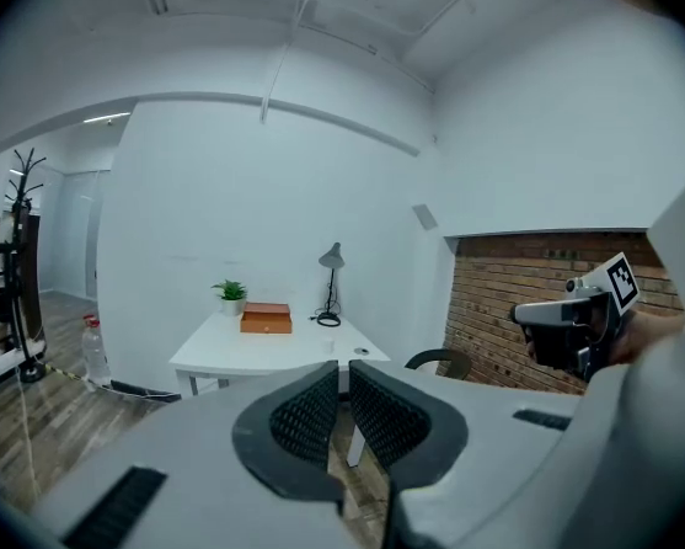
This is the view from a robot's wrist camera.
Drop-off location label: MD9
**Question:** Give me the direct distance from the desk at (260, 346) to the point at (492, 207).
**Answer:** 1.53m

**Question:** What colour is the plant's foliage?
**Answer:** Green

**Question:** How far away from the viewer does the desk at (260, 346) sit?
**Answer:** 0.69m

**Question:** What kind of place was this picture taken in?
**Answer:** An indoor room

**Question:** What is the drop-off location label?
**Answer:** The drop-off location label is MD9.

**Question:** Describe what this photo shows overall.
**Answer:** A gripper's dark textured jaws are in the foreground, facing a table against a pale wall with a plant, a box and a lamp on it. On the right, a hand holds a device with a black and white square marker in front of a brick wall. On the left, there is a coat stand and a large clear bottle on the floor.

